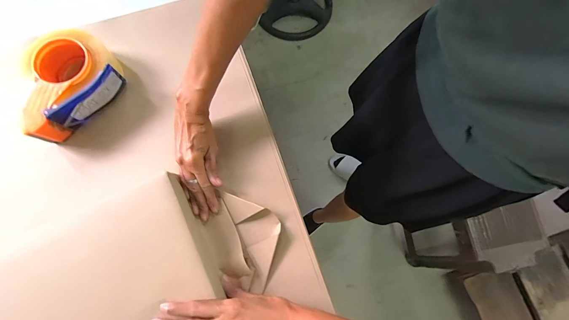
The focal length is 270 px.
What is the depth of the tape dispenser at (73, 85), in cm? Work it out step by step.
Edge pixels: (61, 30), (61, 143)
Physical span ≈ 17.5 cm
Span in the image = 143 - 30 = 113 px
Depth = focal length * physical span / span in the image = 270 * 17.5 / 113 = 41.8 cm
